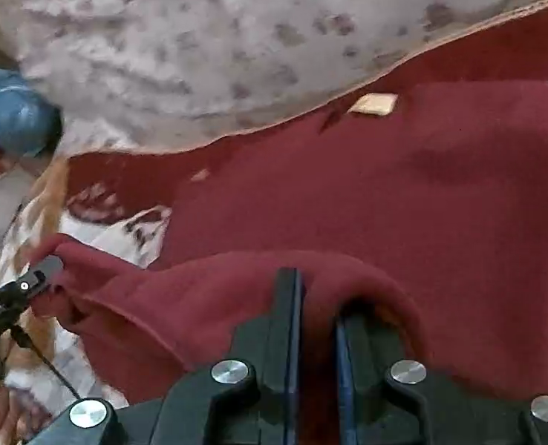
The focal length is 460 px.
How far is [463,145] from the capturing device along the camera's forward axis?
0.750 ft

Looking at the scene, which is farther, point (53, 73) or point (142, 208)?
point (53, 73)

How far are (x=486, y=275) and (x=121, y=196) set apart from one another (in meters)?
0.625

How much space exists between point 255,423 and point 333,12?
387 millimetres

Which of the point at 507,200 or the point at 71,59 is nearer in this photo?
the point at 507,200

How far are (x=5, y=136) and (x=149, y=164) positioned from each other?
0.639 m

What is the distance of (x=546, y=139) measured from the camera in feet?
0.587

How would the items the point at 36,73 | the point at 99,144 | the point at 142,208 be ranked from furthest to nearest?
1. the point at 36,73
2. the point at 99,144
3. the point at 142,208

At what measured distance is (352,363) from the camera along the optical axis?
8.9cm

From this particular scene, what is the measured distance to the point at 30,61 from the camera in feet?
2.807

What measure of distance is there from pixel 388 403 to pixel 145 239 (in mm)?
609

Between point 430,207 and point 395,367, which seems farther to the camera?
point 430,207

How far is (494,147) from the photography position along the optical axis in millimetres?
208

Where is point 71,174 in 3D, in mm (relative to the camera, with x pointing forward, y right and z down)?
(751, -360, -76)

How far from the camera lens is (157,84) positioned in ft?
1.997

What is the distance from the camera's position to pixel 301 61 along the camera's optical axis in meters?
0.444

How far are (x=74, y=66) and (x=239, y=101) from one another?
41.2cm

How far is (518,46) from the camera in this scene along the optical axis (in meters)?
0.283

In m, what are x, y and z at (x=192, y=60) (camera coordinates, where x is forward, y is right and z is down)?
(0.541, -0.104, -0.200)

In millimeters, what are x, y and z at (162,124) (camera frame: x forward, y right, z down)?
(665, -170, -144)

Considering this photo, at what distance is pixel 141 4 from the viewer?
56.3cm

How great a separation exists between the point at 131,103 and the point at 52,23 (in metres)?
0.255

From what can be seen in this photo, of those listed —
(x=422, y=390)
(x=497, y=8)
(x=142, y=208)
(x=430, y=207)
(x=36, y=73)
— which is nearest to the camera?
(x=422, y=390)
